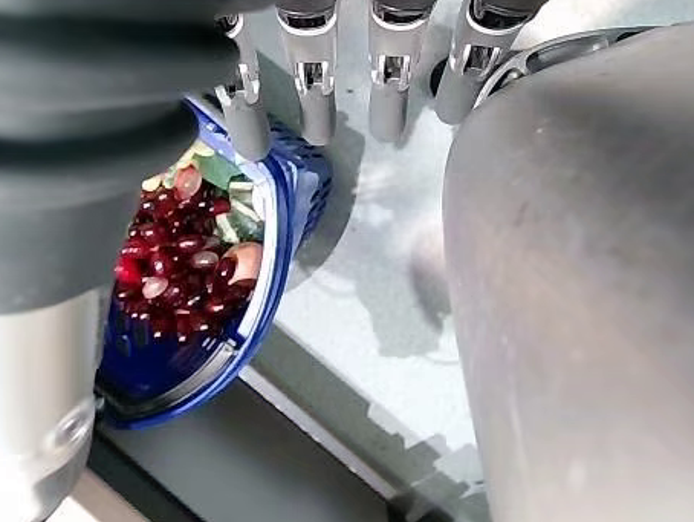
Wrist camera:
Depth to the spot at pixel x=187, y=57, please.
I'd say 0.075 m.
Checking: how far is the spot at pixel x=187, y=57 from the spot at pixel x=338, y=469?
Around 0.818 m, point to point.
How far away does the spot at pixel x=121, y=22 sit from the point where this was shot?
Depth: 0.066 m.
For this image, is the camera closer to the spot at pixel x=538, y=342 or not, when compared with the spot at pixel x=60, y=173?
no
